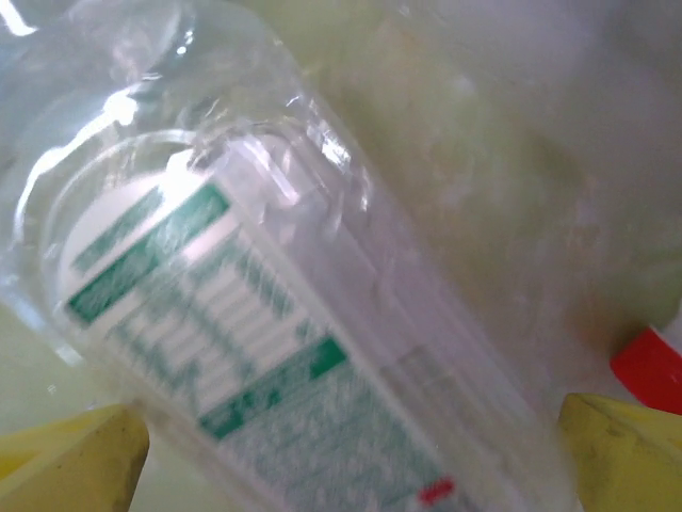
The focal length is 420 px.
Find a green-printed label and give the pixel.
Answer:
(270, 377)

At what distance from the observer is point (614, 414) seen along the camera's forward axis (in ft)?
0.251

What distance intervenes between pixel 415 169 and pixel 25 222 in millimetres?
105

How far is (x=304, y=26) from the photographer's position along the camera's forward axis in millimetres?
98

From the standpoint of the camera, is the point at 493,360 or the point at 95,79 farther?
the point at 493,360

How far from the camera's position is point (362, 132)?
10.7 cm

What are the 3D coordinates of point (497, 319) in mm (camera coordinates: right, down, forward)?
(47, 19, 128)

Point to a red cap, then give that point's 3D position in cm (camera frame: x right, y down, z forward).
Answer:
(650, 368), at (8.6, 3.1, 11.5)

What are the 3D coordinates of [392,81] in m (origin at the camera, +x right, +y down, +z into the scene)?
(0.012, -0.044, 0.103)

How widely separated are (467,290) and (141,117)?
10.0 centimetres

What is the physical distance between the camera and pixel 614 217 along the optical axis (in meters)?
0.118

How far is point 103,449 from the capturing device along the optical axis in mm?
79

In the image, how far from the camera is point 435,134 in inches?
4.26

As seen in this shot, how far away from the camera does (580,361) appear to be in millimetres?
135

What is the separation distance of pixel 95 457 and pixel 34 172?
74 millimetres

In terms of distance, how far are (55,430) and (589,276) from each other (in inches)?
5.49

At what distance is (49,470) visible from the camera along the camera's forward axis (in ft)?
0.216

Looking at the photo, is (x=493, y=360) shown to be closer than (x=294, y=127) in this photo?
No

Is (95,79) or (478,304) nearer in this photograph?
(95,79)
